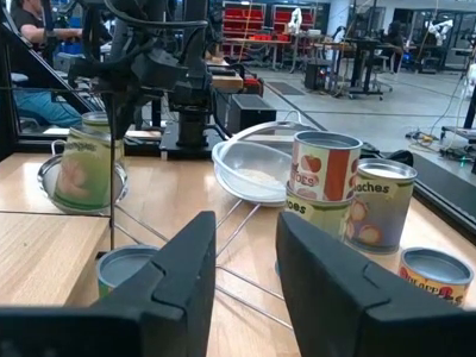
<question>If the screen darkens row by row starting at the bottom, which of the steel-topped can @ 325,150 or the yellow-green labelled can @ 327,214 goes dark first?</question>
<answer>The yellow-green labelled can</answer>
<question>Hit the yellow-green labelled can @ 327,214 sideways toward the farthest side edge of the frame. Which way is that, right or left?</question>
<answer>Left</answer>
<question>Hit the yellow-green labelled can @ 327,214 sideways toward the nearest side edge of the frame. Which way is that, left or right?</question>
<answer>Right</answer>
